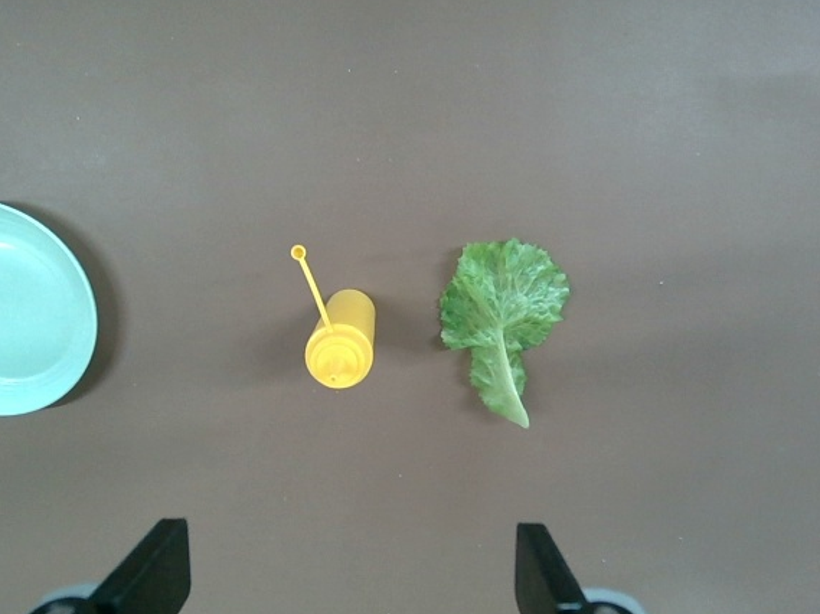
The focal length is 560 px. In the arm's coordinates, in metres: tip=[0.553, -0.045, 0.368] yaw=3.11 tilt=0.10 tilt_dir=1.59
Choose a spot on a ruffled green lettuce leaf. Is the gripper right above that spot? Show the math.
Ruffled green lettuce leaf: pixel (503, 310)
Spot straight below the gripper: (373, 344)
Offset right in the picture ~ 0.116 m
Offset up in the picture ~ 0.003 m
Picture right, in the arm's axes = (cos(yaw), sin(yaw)) = (cos(3.11), sin(3.11)) = (-1.000, 0.032)
Picture up, in the arm's axes = (-sin(yaw), cos(yaw)) = (-0.032, -1.000)
Move = offset right * picture right + offset up * picture up = 0.116 * (-1.000, 0.032) + 0.003 * (-0.032, -1.000) = (-0.116, 0.001) m
New position = tip + move = (0.553, -0.045) + (-0.116, 0.001) = (0.437, -0.044) m
Distance to move = sqrt((-0.116)**2 + 0.001**2) = 0.116 m
Lined up (within 0.02 m)? 0.116 >= 0.02, so no
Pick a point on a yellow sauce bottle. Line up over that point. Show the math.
Yellow sauce bottle: pixel (342, 337)
Spot straight below the gripper: (373, 344)
Offset right in the picture ~ -0.020 m
Offset up in the picture ~ 0.009 m
Picture right, in the arm's axes = (cos(yaw), sin(yaw)) = (cos(3.11), sin(3.11)) = (-1.000, 0.032)
Picture up, in the arm's axes = (-sin(yaw), cos(yaw)) = (-0.032, -1.000)
Move = offset right * picture right + offset up * picture up = -0.020 * (-1.000, 0.032) + 0.009 * (-0.032, -1.000) = (0.020, -0.010) m
New position = tip + move = (0.553, -0.045) + (0.020, -0.010) = (0.573, -0.055) m
Distance to move = sqrt(0.020**2 + (-0.010)**2) = 0.022 m
Already lined up (within 0.02 m)? 0.022 >= 0.02, so no
